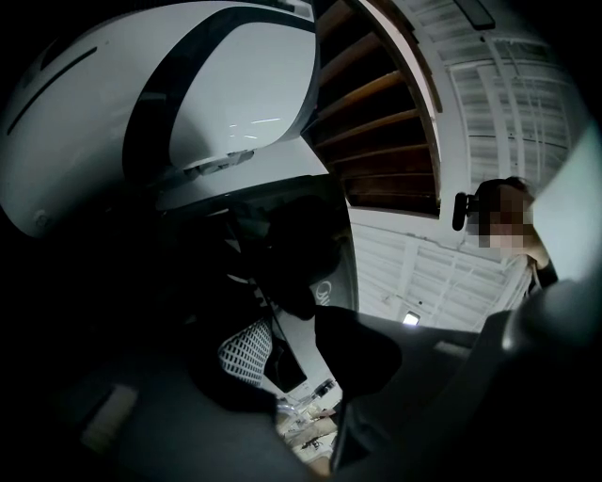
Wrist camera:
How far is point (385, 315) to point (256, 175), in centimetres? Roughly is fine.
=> around 332 cm
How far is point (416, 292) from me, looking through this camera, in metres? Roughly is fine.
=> around 1.70 m
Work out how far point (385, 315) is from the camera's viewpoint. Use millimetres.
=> around 2396 mm
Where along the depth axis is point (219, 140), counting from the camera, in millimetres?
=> around 246 mm
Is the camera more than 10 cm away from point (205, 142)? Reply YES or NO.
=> YES
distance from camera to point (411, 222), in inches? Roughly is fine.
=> around 51 in
